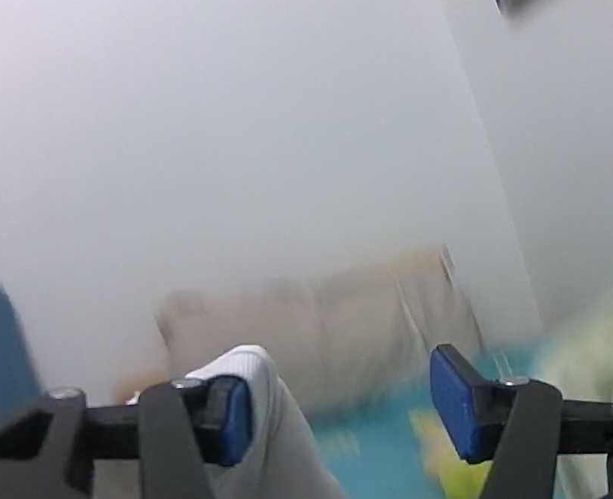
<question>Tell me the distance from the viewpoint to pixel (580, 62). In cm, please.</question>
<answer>99.5 cm</answer>
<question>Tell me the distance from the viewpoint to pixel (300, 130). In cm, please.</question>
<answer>139.4 cm</answer>
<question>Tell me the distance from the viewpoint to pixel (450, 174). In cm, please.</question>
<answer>143.9 cm</answer>
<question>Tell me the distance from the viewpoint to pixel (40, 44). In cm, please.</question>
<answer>131.4 cm</answer>
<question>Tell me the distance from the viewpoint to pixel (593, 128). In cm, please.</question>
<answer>102.6 cm</answer>
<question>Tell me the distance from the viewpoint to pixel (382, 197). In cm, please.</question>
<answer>141.2 cm</answer>
